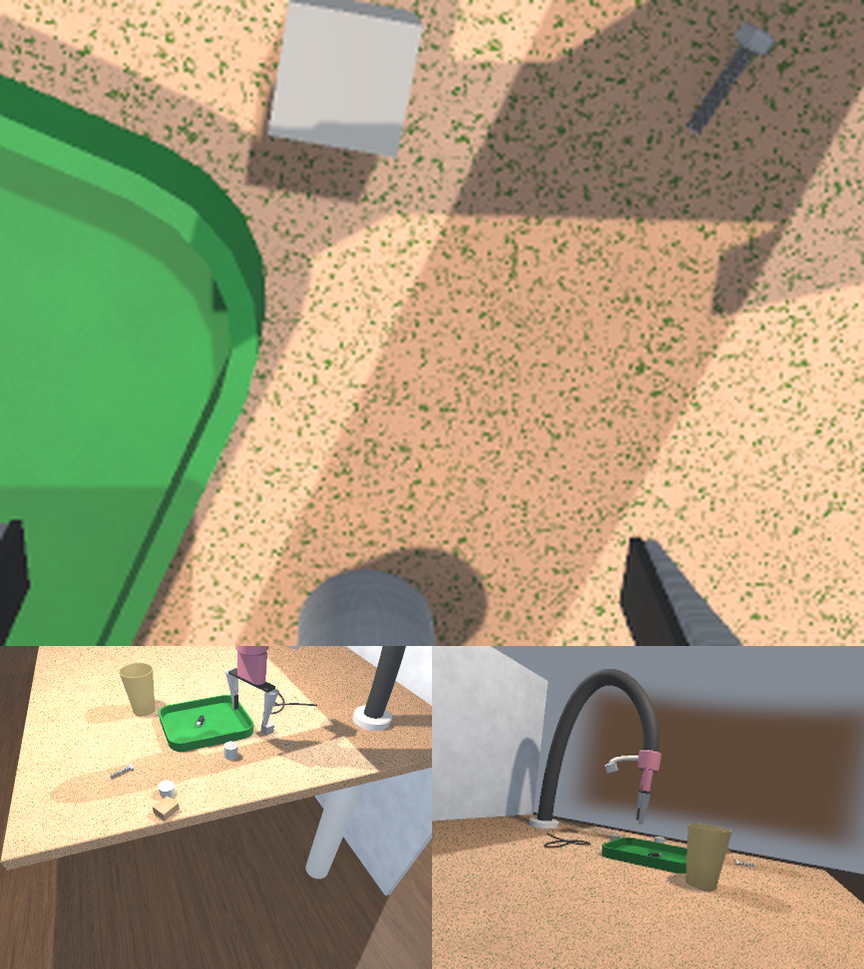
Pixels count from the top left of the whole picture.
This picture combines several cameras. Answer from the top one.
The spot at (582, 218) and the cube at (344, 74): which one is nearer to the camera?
The cube at (344, 74) is closer to the camera.

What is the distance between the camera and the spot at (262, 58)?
Roughly 18.9 cm.

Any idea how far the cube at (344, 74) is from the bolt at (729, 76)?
They're about 7.3 cm apart.

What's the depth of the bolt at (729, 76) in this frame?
Around 19.4 cm.

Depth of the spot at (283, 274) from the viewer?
Approximately 20.6 cm.

